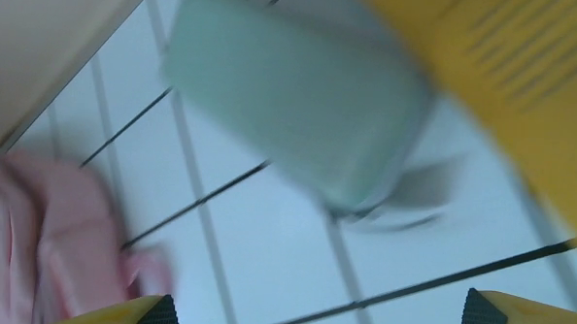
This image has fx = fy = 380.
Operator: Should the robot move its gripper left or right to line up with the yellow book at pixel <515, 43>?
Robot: right
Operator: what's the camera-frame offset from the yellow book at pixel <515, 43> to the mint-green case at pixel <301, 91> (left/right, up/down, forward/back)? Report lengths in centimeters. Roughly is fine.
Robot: left 9, then down 2, then forward 2
